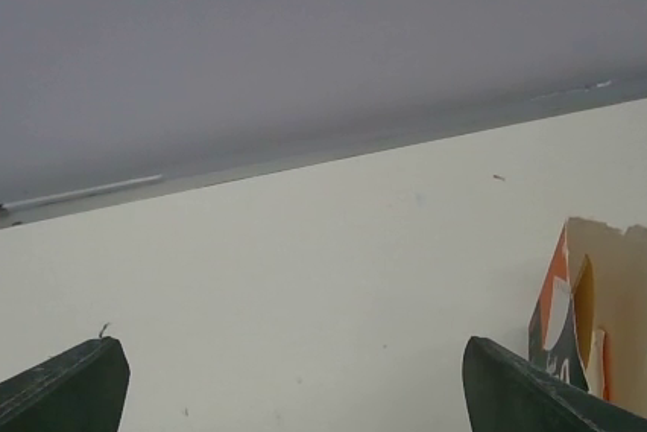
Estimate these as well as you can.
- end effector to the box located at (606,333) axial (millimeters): 122
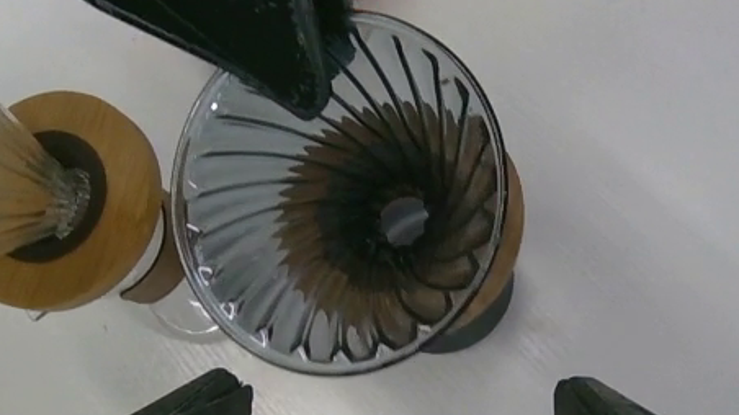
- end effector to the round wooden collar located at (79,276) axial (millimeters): 101
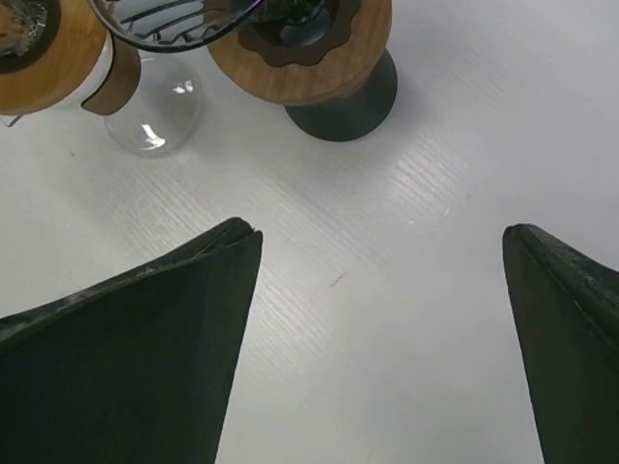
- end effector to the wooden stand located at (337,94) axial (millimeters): 115
